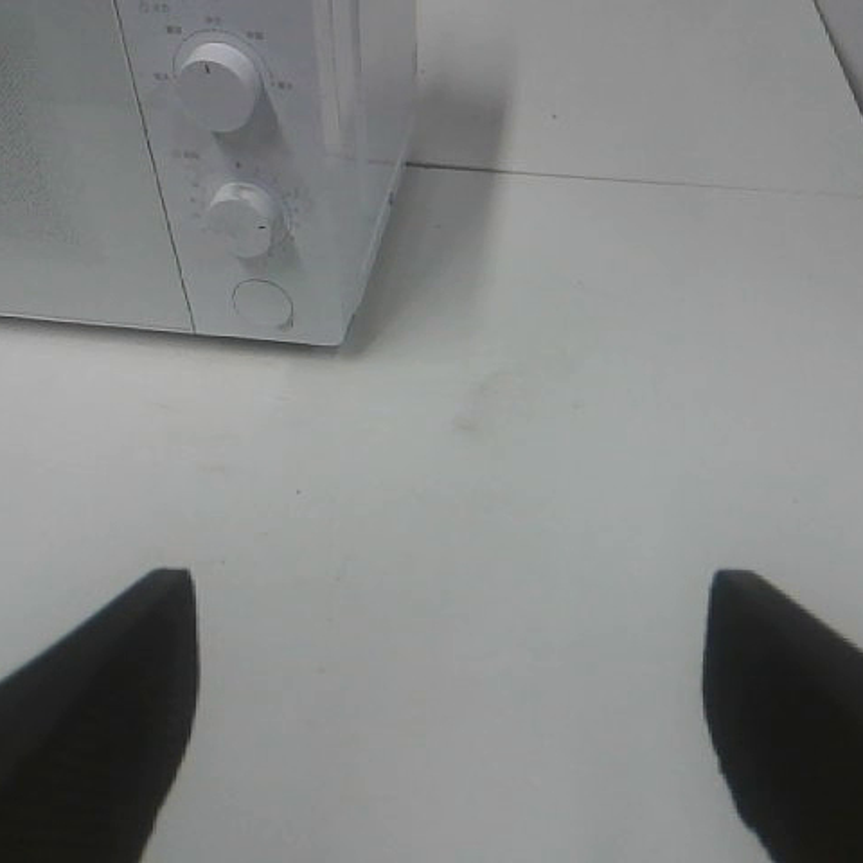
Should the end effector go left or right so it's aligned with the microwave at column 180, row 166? left
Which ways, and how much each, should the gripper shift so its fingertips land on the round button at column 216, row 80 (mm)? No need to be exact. 102 to the left, 60 up and 340 forward
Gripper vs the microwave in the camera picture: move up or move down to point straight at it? up
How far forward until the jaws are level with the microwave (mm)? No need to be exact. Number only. 379
